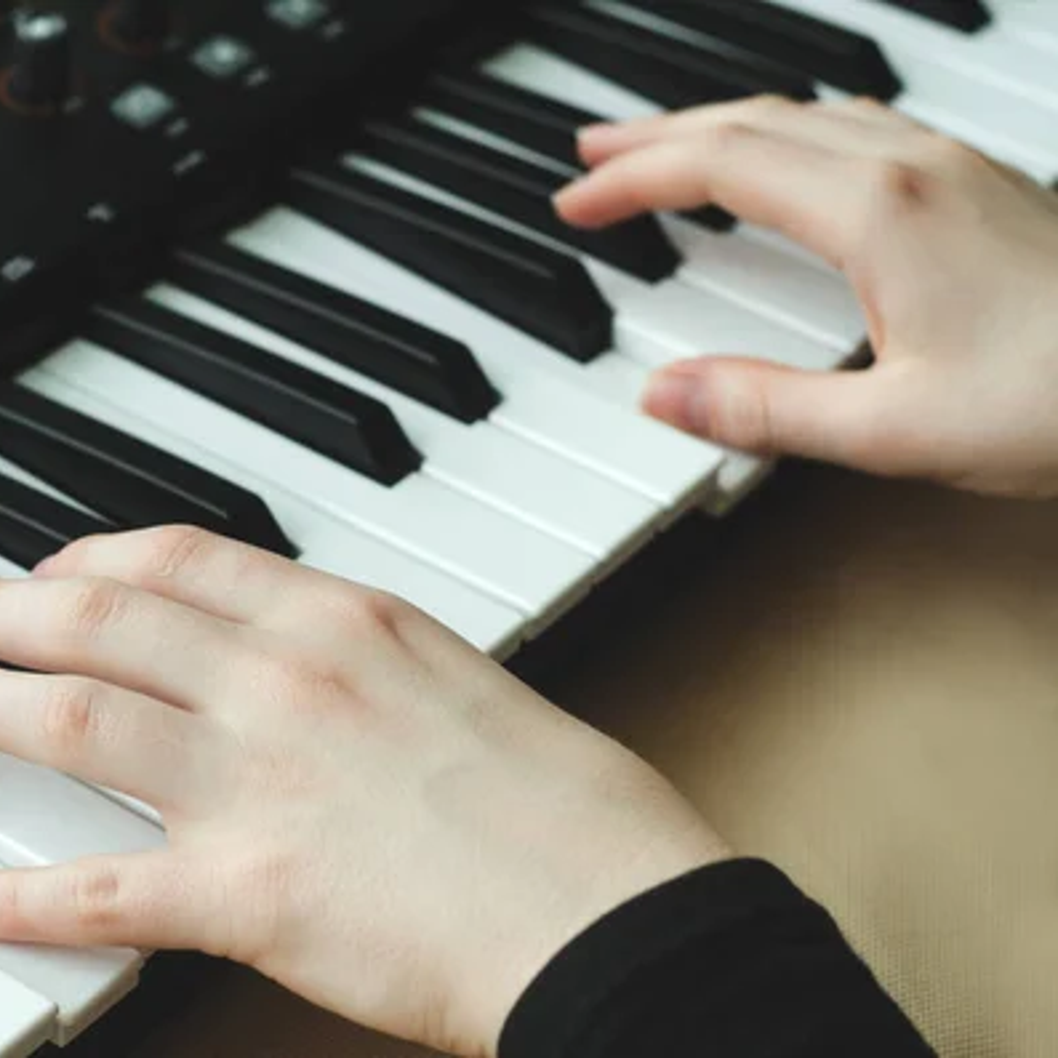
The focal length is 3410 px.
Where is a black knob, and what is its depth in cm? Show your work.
Pixel: (41, 62)
Edges: (38, 110), (43, 11)
Size in the image = sqrt((43 - 38)^2 + (110 - 11)^2) = 99 px
Actual size: about 2.5 cm
Distance = focal length * actual size / size in the image = 3410 * 2.5 / 99 = 86.1 cm
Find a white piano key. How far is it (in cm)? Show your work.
Pixel: (355, 497)
Edges: (51, 358), (579, 592)
Size in the image = sqrt((579 - 51)^2 + (592 - 358)^2) = 578 px
Actual size: about 13.5 cm
Distance = focal length * actual size / size in the image = 3410 * 13.5 / 578 = 79.6 cm
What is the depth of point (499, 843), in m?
0.696
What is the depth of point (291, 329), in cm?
84.7
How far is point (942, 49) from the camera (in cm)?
96.3
